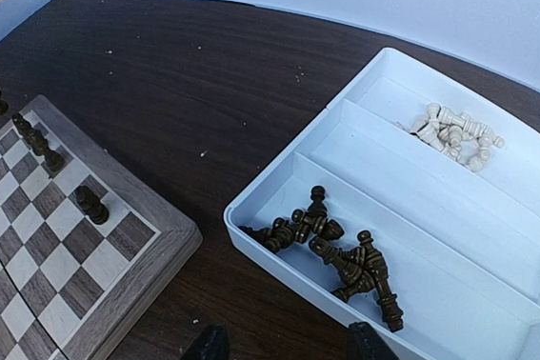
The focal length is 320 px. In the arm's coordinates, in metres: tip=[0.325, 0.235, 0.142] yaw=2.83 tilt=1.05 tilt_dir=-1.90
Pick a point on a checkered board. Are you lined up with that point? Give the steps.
Checkered board: pixel (48, 265)
Where the gripper would land if it went straight down: (286, 358)
Offset right in the picture ≈ -0.188 m
Offset up in the picture ≈ 0.049 m
Picture right, in the arm's axes = (cos(yaw), sin(yaw)) = (cos(2.83), sin(2.83)) = (-0.952, 0.307)
Picture up, in the arm's axes = (-sin(yaw), cos(yaw)) = (-0.307, -0.952)
Move = offset right × picture right + offset up × picture up = -0.188 × (-0.952, 0.307) + 0.049 × (-0.307, -0.952) = (0.164, -0.104) m
New position = tip + move = (0.325, 0.235) + (0.164, -0.104) = (0.489, 0.131) m
Distance to move = √(0.164² + (-0.104)²) = 0.194 m
Lined up (within 0.02 m)? 0.194 ≥ 0.02, so no
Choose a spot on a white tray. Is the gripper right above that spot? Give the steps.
White tray: pixel (478, 246)
Where the gripper would land if it went straight down: (286, 358)
Offset right in the picture ≈ 0.171 m
Offset up in the picture ≈ 0.076 m
Picture right, in the arm's axes = (cos(yaw), sin(yaw)) = (cos(2.83), sin(2.83)) = (-0.952, 0.307)
Picture up, in the arm's axes = (-sin(yaw), cos(yaw)) = (-0.307, -0.952)
Move = offset right × picture right + offset up × picture up = 0.171 × (-0.952, 0.307) + 0.076 × (-0.307, -0.952) = (-0.186, -0.020) m
New position = tip + move = (0.325, 0.235) + (-0.186, -0.020) = (0.139, 0.215) m
Distance to move = √((-0.186)² + (-0.020)²) = 0.187 m
Lined up (within 0.02 m)? 0.187 ≥ 0.02, so no
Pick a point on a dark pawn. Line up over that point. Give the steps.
Dark pawn: pixel (89, 202)
Where the gripper would land if it went straight down: (286, 358)
Offset right in the picture ≈ -0.141 m
Offset up in the picture ≈ 0.091 m
Picture right, in the arm's axes = (cos(yaw), sin(yaw)) = (cos(2.83), sin(2.83)) = (-0.952, 0.307)
Picture up, in the arm's axes = (-sin(yaw), cos(yaw)) = (-0.307, -0.952)
Move = offset right × picture right + offset up × picture up = -0.141 × (-0.952, 0.307) + 0.091 × (-0.307, -0.952) = (0.106, -0.130) m
New position = tip + move = (0.325, 0.235) + (0.106, -0.130) = (0.431, 0.105) m
Distance to move = √(0.106² + (-0.130)²) = 0.168 m
Already lined up (within 0.02 m)? 0.168 ≥ 0.02, so no
